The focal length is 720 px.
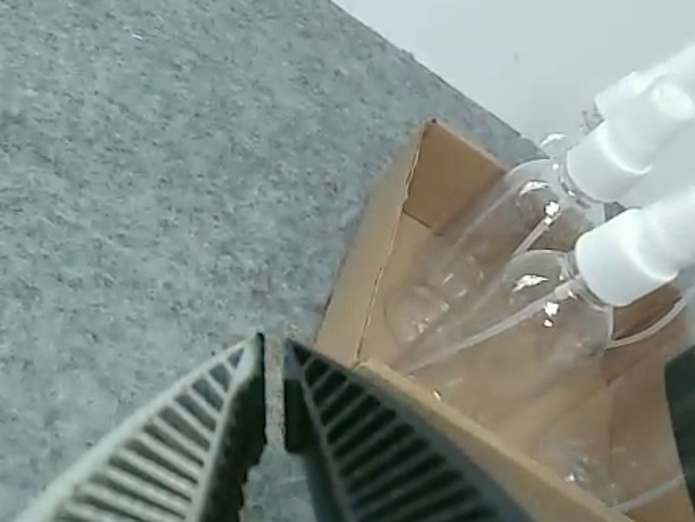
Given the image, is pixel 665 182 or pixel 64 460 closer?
pixel 64 460

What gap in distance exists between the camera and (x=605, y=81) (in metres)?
0.446

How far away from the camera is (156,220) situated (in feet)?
0.813

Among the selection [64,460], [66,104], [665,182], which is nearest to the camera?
[64,460]

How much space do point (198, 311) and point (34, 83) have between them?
0.338 feet

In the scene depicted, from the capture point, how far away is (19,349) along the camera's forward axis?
20.3 cm

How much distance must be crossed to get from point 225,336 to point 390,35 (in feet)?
0.923

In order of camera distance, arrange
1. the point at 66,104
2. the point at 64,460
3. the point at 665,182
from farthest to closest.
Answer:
1. the point at 665,182
2. the point at 66,104
3. the point at 64,460

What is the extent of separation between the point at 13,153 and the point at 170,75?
82 millimetres

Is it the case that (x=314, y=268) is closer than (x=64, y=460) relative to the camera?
No

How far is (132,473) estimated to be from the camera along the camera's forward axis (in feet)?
0.315

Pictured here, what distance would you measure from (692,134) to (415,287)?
25.9 cm

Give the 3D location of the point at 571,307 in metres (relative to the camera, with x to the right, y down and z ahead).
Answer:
(0.067, 0.014, 0.213)

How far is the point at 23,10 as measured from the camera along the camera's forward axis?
273 mm

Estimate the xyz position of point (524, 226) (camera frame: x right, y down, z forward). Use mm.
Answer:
(62, -12, 253)

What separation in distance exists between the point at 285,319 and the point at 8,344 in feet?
0.296

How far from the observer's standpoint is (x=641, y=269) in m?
0.195

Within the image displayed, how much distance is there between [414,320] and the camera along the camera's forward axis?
288 millimetres

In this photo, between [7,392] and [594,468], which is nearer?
[7,392]

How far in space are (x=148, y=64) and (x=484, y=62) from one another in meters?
0.236

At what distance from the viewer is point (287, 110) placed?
337 mm

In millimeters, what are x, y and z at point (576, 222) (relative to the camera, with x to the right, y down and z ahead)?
(76, -13, 239)

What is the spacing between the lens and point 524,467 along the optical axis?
0.732ft
